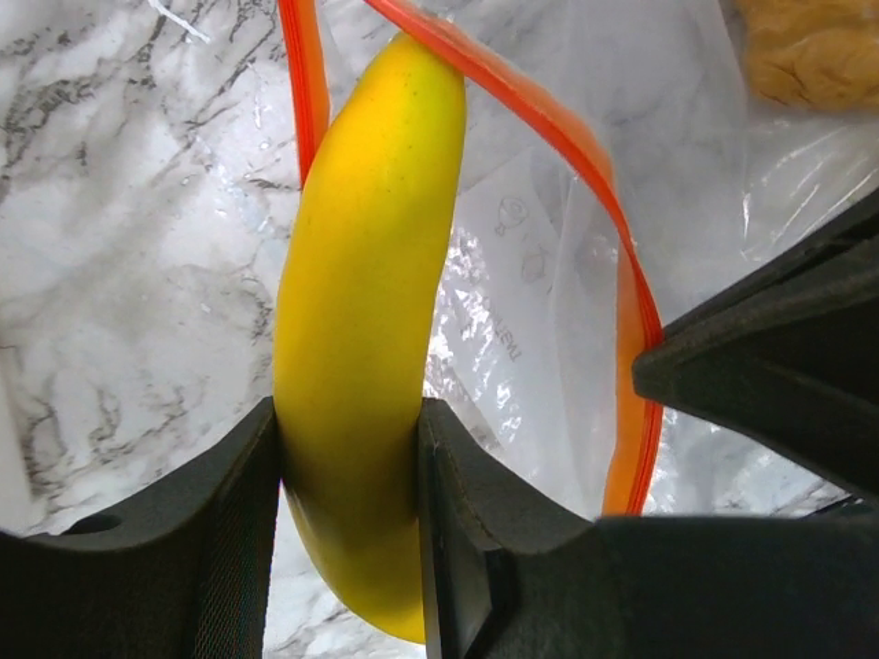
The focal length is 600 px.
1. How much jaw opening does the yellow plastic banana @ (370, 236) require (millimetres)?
Approx. 31 mm.
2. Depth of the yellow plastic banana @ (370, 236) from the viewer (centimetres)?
Approx. 10.9 cm.
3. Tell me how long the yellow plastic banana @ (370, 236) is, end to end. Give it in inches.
Approx. 4.7 in.
